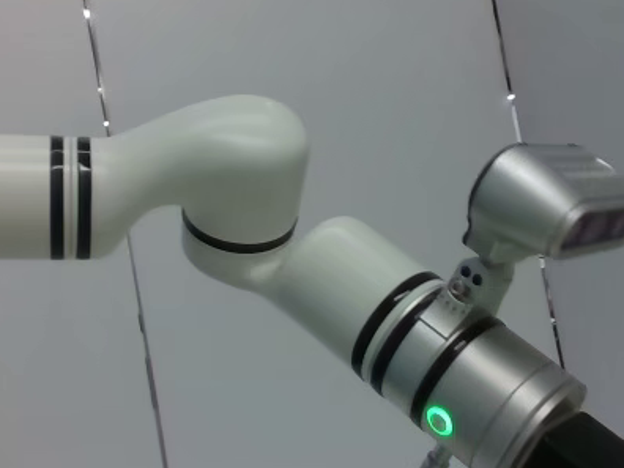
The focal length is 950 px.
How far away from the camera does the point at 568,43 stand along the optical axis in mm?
880

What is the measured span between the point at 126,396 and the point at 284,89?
1.039 ft

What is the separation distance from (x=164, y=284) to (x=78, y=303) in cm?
7.5

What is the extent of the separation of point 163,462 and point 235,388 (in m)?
0.088

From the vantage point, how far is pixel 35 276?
0.814 m

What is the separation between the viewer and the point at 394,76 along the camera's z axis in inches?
36.94

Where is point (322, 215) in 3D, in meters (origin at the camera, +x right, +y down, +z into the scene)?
(0.010, -0.018, 0.897)

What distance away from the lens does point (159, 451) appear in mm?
827

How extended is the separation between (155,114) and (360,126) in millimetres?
195

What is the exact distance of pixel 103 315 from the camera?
32.56 inches

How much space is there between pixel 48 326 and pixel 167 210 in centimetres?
14.3

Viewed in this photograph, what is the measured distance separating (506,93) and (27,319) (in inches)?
20.24

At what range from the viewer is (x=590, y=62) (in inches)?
33.56

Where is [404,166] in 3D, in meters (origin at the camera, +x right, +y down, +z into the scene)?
(0.090, -0.066, 0.928)

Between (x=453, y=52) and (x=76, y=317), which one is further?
(x=453, y=52)

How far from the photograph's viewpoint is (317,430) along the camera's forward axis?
869mm

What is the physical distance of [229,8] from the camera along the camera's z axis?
2.941 feet

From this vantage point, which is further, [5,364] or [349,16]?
[349,16]

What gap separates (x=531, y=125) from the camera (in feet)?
3.126

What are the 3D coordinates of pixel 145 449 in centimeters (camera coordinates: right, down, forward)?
(-14.3, 18.6, 82.4)
